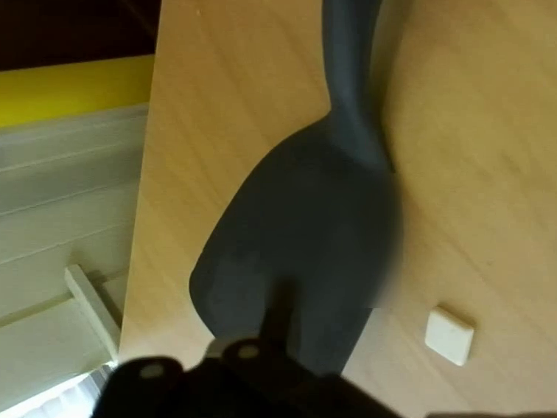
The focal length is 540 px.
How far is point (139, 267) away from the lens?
0.459m

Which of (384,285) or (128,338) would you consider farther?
(128,338)

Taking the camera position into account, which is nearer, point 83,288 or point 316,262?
point 316,262

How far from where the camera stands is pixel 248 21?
24.4 cm

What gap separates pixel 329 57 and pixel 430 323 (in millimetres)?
110

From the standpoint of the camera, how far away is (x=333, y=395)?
0.091m

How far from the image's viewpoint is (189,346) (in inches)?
16.95

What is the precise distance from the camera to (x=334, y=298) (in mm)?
215

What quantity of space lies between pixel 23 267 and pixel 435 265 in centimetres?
83.4

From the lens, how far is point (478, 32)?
0.524 feet

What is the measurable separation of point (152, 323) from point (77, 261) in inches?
20.44

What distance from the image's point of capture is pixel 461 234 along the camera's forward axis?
7.42 inches

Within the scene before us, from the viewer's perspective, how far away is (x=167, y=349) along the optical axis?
18.60 inches

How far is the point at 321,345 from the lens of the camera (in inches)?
8.62

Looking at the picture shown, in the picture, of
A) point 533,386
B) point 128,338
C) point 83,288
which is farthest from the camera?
point 83,288

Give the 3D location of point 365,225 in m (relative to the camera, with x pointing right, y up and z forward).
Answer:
(0.034, -0.006, 0.208)

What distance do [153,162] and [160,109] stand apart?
0.044 metres

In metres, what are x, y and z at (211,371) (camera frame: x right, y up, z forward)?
(-0.014, -0.034, 0.115)

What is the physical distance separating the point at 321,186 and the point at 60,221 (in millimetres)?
809

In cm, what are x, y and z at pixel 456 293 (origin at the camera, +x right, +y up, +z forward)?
(6.8, -3.2, 19.9)

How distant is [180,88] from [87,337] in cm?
73.0

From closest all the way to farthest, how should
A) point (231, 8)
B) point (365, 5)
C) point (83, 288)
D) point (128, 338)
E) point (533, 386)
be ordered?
point (365, 5) < point (533, 386) < point (231, 8) < point (128, 338) < point (83, 288)

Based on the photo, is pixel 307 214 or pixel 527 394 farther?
pixel 307 214
